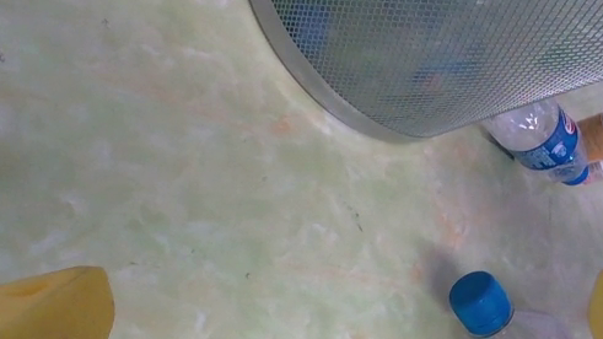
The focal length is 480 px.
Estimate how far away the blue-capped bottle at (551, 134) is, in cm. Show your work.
Real size ≈ 5.4 cm
Endpoints: (521, 163), (569, 118)
Size in pixels = √((569 - 521)² + (163 - 118)²) = 66 px
Depth = focal length × real size / size in pixels = 480 × 5.4 / 66 = 39.3 cm
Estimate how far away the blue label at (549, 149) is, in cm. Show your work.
Real size ≈ 5.1 cm
Endpoints: (528, 168), (576, 127)
Size in pixels = √((576 - 528)² + (168 - 127)²) = 63 px
Depth = focal length × real size / size in pixels = 480 × 5.1 / 63 = 38.9 cm
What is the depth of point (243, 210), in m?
0.228
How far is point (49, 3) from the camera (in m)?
0.202
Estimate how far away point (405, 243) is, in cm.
29.6
